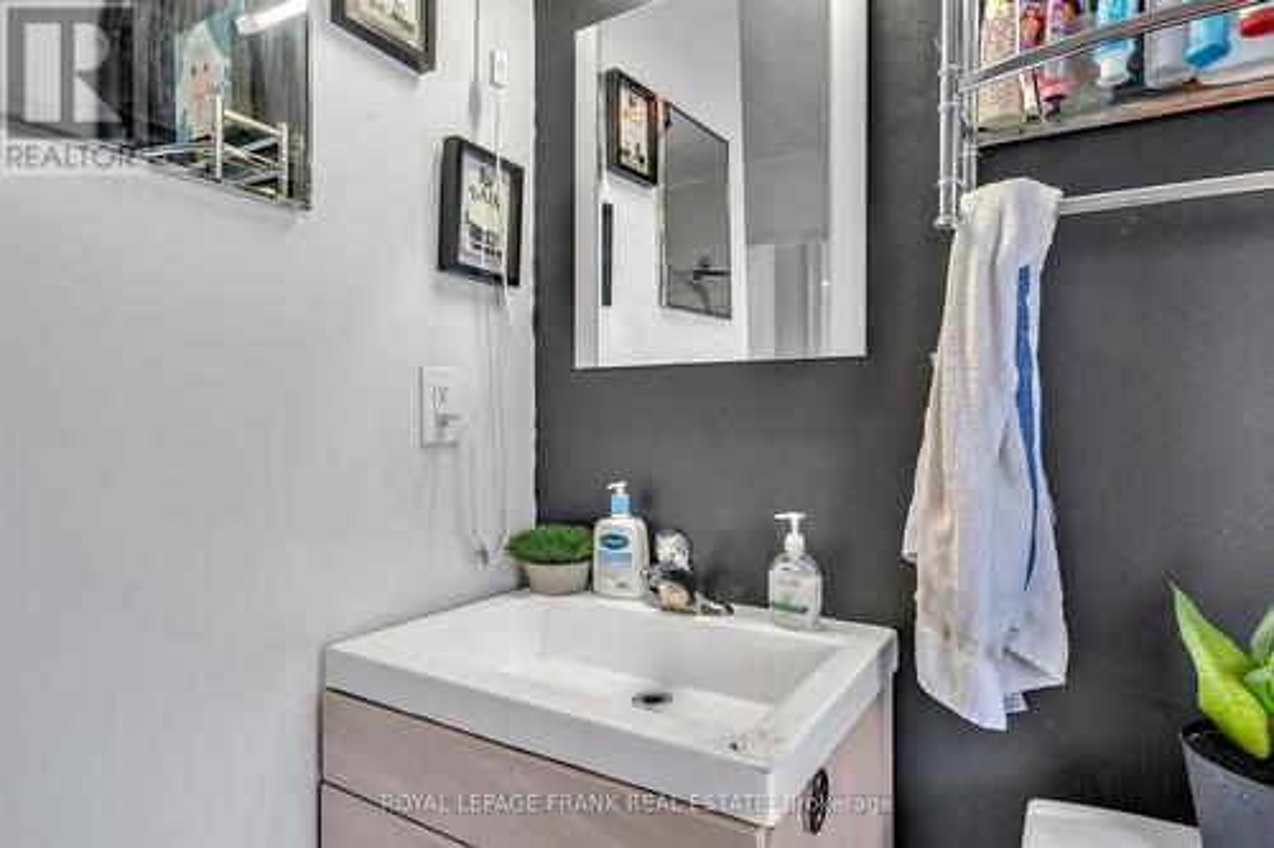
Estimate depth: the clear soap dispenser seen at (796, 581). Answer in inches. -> 43.7 inches
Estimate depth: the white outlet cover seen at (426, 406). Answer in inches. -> 47.4 inches
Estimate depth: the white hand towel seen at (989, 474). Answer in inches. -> 36.8 inches
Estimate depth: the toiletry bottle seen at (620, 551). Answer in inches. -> 49.8 inches
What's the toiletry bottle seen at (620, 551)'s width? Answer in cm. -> 8.2 centimeters
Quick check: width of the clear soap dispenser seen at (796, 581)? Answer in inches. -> 2.7 inches
